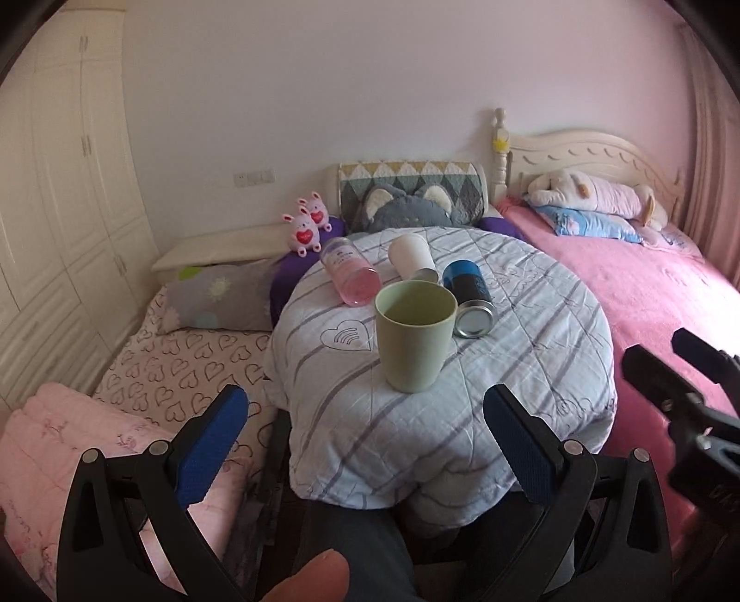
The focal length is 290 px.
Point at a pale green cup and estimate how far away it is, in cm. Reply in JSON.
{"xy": [415, 312], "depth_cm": 29.2}
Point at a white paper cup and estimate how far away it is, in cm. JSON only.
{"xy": [410, 255], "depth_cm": 44.0}
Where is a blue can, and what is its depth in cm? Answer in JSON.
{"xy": [463, 281], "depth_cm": 36.4}
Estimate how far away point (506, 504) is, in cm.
30.6
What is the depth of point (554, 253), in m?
0.851
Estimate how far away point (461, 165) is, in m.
1.189
